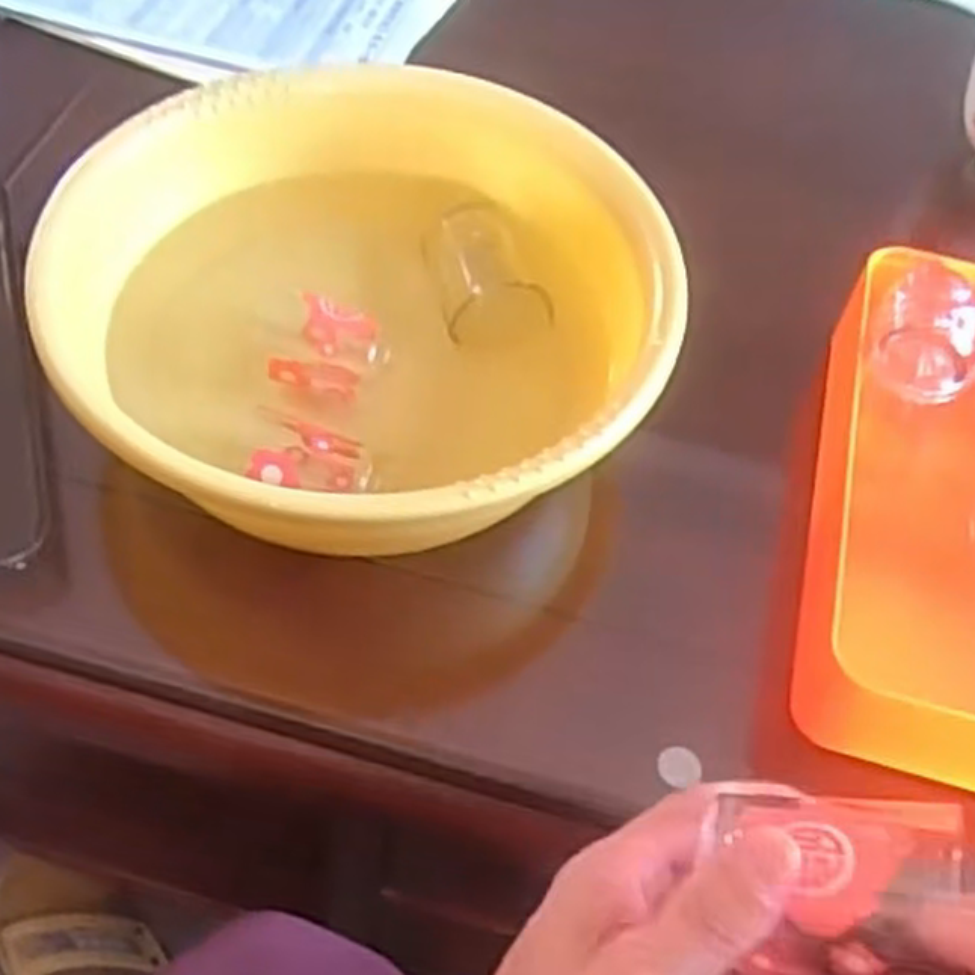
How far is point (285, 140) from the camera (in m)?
0.516
